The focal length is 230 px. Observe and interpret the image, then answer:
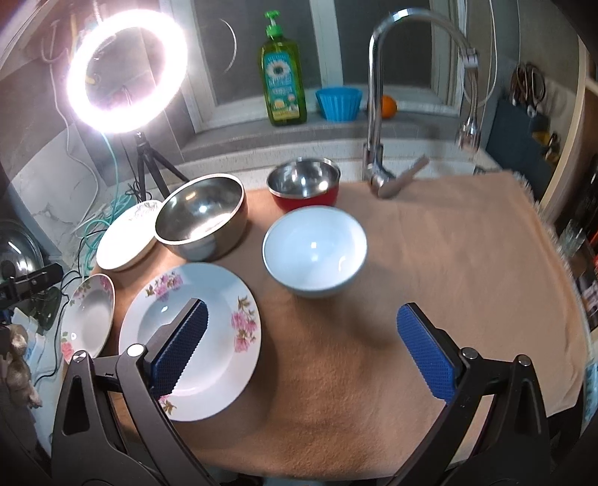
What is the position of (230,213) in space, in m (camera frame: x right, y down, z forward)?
(-0.103, -0.036, 0.328)

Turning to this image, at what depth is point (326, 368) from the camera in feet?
0.678

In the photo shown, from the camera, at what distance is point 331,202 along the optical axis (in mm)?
331

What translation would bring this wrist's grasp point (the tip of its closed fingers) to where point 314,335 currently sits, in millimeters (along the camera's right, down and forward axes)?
(14, 68, 103)

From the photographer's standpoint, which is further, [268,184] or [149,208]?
[149,208]

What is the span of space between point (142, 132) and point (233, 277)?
15.21 inches

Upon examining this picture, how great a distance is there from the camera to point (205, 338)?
23.6 cm

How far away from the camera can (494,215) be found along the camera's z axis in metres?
0.298

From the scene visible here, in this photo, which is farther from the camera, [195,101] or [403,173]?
[195,101]

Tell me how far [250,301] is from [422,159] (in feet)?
1.030

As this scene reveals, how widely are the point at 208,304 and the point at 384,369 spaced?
214 millimetres

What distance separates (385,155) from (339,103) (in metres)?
0.166

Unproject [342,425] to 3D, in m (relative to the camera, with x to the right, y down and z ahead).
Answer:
(0.040, 0.179, 0.164)

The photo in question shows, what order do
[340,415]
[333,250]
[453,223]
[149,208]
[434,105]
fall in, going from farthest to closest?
[434,105] > [149,208] > [453,223] > [333,250] > [340,415]

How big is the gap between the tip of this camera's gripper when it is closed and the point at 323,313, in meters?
0.130

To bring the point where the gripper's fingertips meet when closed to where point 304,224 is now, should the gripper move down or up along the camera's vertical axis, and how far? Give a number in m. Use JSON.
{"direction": "up", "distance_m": 0.052}

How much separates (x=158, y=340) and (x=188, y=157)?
0.564m

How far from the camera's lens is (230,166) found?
0.532 m

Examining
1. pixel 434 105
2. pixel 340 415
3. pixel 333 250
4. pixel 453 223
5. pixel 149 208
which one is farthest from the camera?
pixel 434 105

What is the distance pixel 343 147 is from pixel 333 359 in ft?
1.454

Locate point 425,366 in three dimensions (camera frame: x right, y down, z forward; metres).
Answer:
(0.052, 0.053, 0.074)

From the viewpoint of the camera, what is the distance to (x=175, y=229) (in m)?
0.312

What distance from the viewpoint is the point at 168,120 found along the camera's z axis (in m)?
0.444

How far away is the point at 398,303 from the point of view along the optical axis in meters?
0.243

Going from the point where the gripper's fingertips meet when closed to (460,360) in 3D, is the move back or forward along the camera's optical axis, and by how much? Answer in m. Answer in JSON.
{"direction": "back", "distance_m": 0.070}

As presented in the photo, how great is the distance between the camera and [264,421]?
6.78 inches

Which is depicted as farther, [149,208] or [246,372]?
[149,208]
